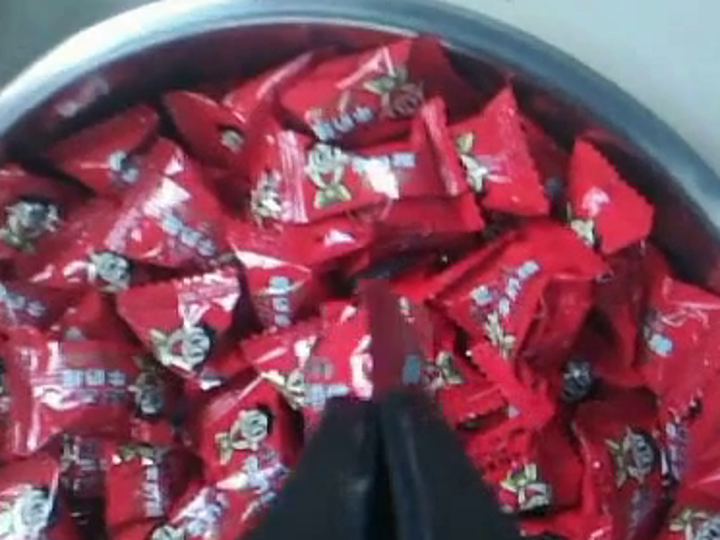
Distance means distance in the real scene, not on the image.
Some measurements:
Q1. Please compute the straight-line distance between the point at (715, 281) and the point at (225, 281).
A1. 112 mm

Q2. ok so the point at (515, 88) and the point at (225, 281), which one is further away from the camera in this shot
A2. the point at (225, 281)

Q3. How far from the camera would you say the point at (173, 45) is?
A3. 208 mm

